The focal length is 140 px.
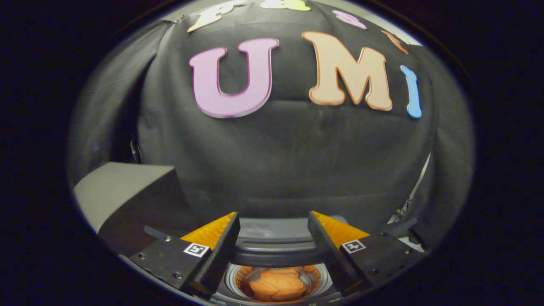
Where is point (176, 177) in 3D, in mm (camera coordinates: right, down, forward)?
(-180, 39, 205)

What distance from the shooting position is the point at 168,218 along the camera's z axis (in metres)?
0.155

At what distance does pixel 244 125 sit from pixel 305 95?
200mm

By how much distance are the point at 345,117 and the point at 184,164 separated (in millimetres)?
581

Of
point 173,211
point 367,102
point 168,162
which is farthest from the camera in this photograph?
point 168,162

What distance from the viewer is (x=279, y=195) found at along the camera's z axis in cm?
47.3

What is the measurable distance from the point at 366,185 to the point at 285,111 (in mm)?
434

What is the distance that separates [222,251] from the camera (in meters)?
0.072

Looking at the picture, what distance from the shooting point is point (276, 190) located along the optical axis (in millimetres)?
466

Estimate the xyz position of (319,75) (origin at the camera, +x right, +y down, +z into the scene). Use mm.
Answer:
(122, -260, 302)

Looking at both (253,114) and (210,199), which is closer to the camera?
(253,114)

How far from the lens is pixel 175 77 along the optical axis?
32.4cm

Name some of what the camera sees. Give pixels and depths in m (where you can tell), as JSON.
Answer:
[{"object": "black cloth wall", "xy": [289, 148], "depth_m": 0.410}, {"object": "washing machine", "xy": [278, 259]}, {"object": "crumpled orange cloth", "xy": [278, 285]}, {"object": "grey box-shaped block", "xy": [123, 191]}]

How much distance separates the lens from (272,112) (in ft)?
1.207

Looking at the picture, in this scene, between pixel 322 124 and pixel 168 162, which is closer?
pixel 322 124

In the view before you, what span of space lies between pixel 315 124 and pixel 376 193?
44.0cm

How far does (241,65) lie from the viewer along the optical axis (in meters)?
0.314

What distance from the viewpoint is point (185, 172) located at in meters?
0.459
